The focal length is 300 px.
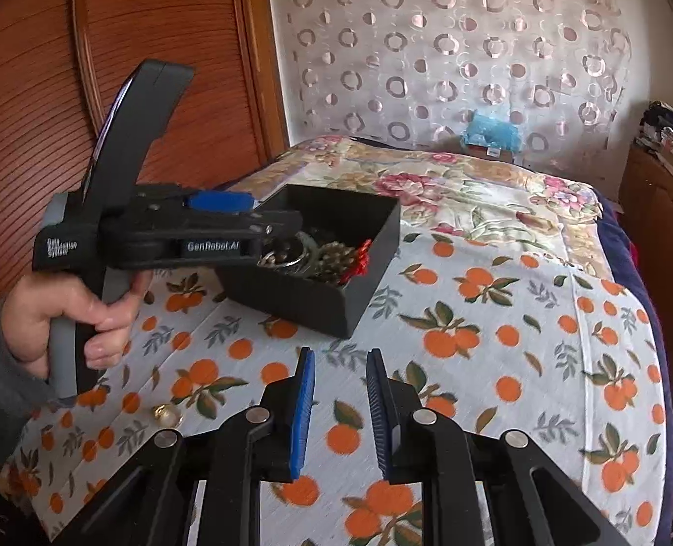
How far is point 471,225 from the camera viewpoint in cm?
82.6

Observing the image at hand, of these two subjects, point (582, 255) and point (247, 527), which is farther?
point (582, 255)

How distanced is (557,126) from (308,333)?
6.576 ft

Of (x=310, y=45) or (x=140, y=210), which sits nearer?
(x=140, y=210)

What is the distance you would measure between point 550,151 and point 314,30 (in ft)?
5.79

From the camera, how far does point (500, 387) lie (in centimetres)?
18.0

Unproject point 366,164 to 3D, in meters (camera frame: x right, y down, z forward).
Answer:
(0.127, -0.464, 1.236)

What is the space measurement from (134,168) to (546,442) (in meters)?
0.29

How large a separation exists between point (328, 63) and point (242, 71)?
3.280ft

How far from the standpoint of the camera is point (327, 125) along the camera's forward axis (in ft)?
6.88

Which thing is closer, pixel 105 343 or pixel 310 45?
pixel 105 343

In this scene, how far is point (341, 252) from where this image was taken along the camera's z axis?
261 mm

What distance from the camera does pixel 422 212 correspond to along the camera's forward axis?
2.939 ft

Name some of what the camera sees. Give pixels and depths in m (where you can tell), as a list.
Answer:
- gold ring (167, 414)
- cloth (490, 346): 0.207 m

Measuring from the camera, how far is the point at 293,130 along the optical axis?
2.23m

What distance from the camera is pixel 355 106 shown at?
191.1 cm

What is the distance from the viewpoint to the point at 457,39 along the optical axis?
131.6cm

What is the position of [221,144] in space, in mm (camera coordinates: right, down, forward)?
(-470, -529, 1093)
